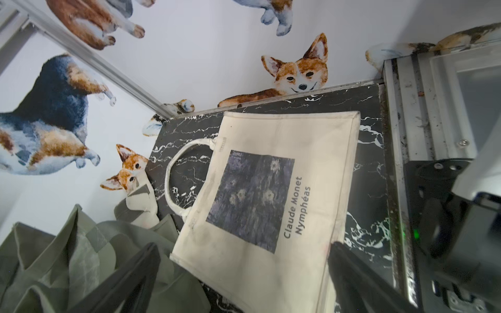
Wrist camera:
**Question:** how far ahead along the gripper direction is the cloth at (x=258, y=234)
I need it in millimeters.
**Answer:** about 171 millimeters

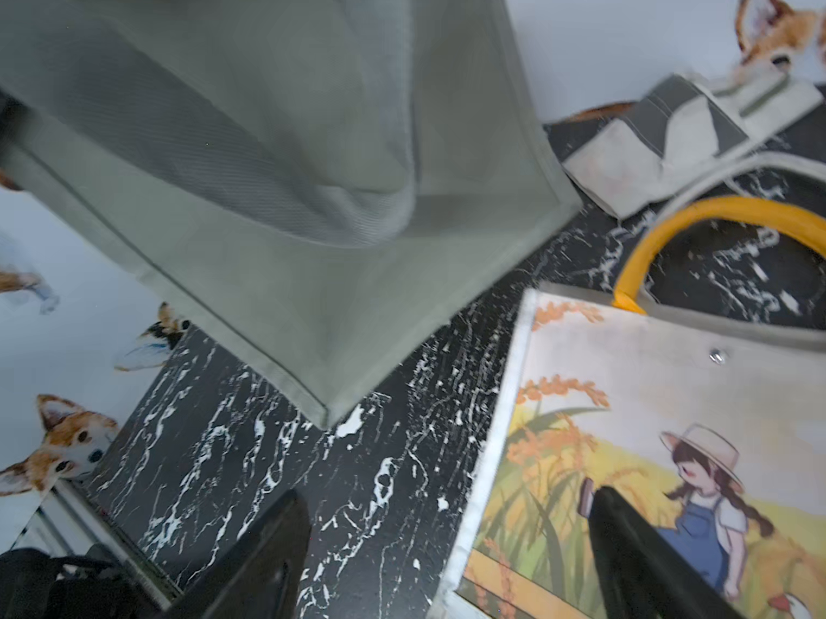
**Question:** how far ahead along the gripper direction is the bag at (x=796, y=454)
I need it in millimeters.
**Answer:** about 102 millimeters

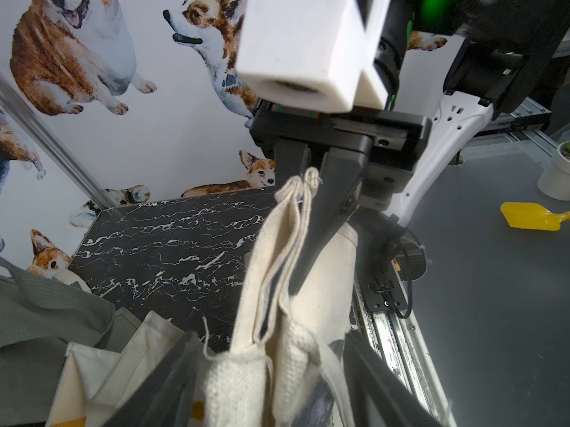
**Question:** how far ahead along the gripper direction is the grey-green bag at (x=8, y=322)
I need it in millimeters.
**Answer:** about 95 millimeters

